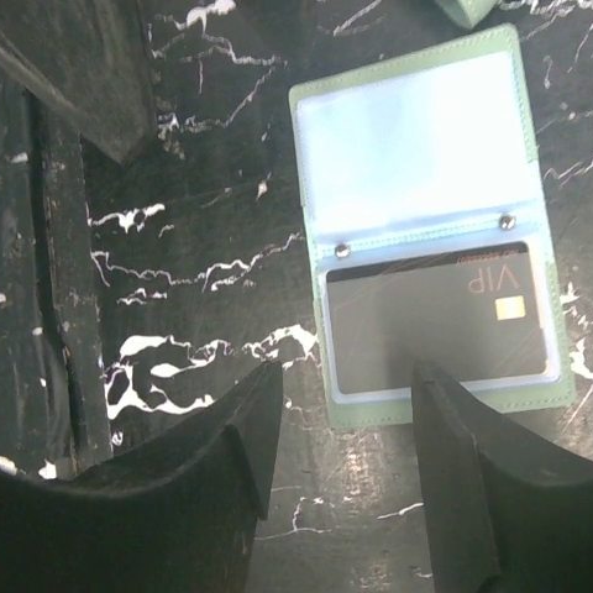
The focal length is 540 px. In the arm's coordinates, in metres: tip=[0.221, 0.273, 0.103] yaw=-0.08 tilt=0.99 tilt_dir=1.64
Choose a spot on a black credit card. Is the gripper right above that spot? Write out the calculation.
Black credit card: at (440, 318)
Going straight down, the gripper lands at: (386, 365)
Gap right in the picture ≈ 0.023 m
Gap up in the picture ≈ 0.019 m
Picture right, in the arm's axes = (cos(yaw), sin(yaw)) = (cos(-0.08), sin(-0.08)) = (0.997, -0.080)
Picture up, in the arm's axes = (-sin(yaw), cos(yaw)) = (0.080, 0.997)
Move = gap right × picture right + gap up × picture up = 0.023 × (0.997, -0.080) + 0.019 × (0.080, 0.997) = (0.024, 0.017) m
Goal = tip + move = (0.221, 0.273) + (0.024, 0.017) = (0.245, 0.290) m
Distance to move = √(0.024² + 0.017²) = 0.029 m
Lined up (within 0.02 m)? 0.029 ≥ 0.02, so no
